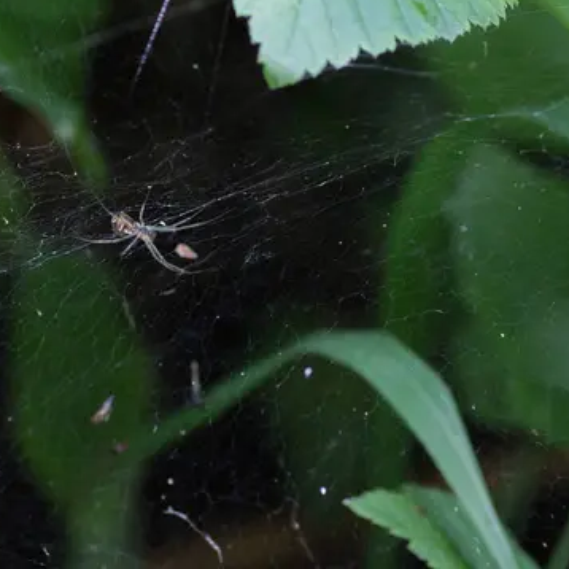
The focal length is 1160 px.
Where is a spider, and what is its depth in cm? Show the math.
Location: (147, 232)
Edges: (83, 239), (212, 221)
Apparent span = sqrt((212 - 83)**2 + (239 - 221)**2) = 130 px
Real span ~ 1.7 cm
Depth = focal length * real span / apparent span = 1160 * 1.7 / 130 = 15.2 cm
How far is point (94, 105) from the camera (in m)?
0.18
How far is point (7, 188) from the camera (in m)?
0.15
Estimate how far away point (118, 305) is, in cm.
15.8
